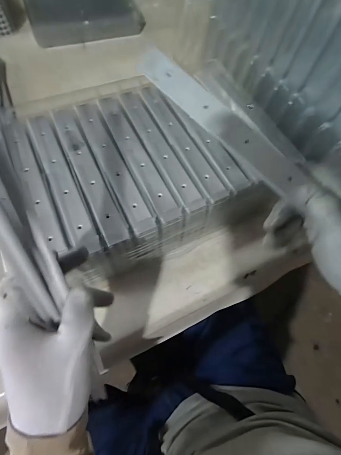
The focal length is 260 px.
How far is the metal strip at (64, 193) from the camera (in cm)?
37.5
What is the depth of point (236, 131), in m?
0.278
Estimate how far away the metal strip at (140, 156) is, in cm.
40.4
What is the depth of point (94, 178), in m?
0.381
